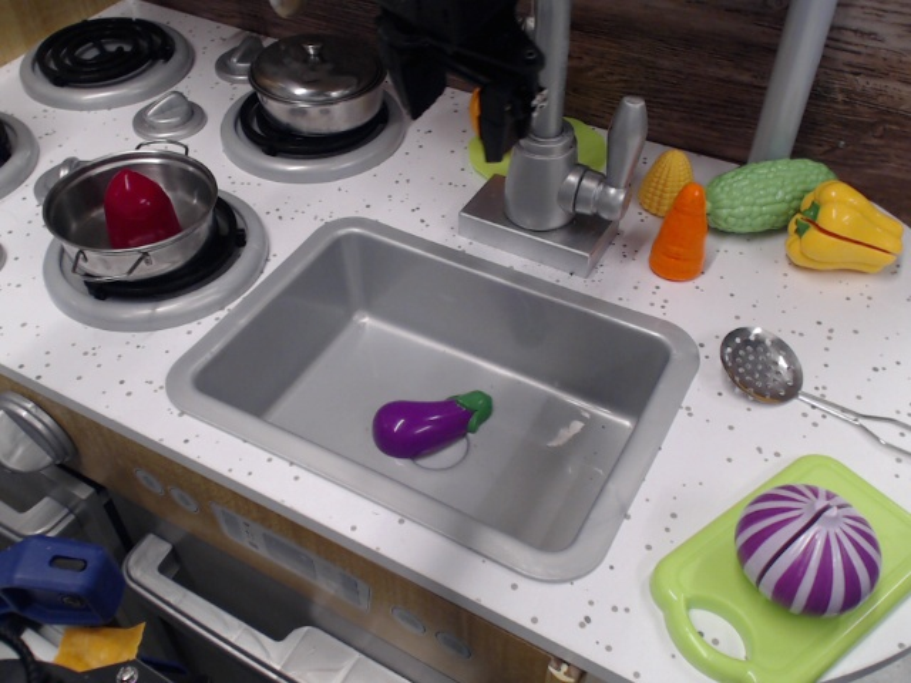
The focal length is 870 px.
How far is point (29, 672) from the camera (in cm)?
26.7
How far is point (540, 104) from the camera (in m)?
0.399
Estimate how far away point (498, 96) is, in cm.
39.2
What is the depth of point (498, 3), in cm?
39.4
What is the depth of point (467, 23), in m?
0.383
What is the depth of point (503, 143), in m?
0.420
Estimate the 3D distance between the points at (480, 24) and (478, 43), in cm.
1.0
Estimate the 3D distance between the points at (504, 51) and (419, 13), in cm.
4.3
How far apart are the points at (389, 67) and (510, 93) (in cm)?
7.7
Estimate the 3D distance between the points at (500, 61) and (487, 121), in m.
0.036
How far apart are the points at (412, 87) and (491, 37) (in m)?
0.068
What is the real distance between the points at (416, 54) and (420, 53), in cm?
0.4
